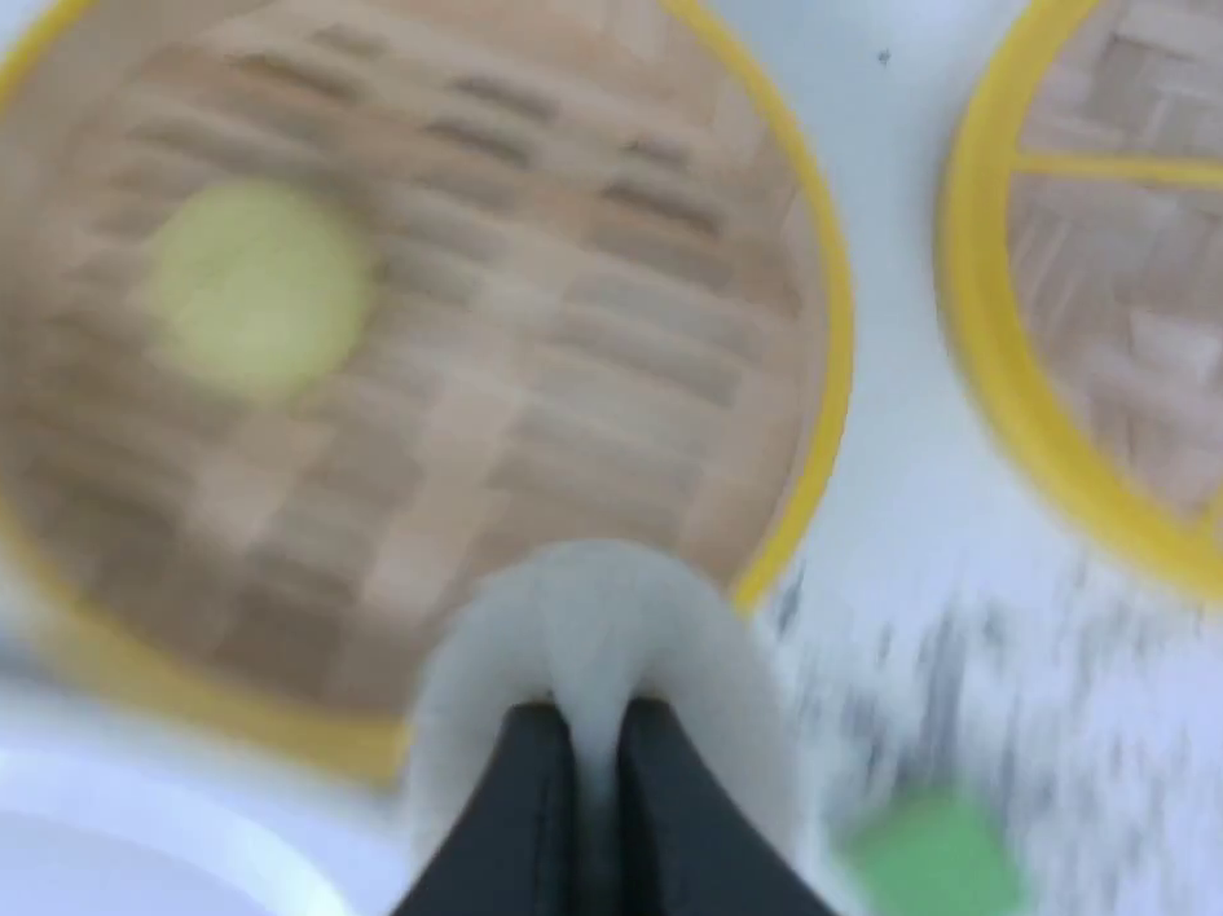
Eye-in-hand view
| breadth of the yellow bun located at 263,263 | 63 mm. |
